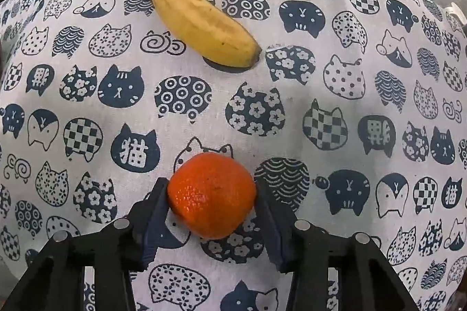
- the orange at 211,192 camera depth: 9.5 cm
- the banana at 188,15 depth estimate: 12.6 cm
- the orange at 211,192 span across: 4.0 cm
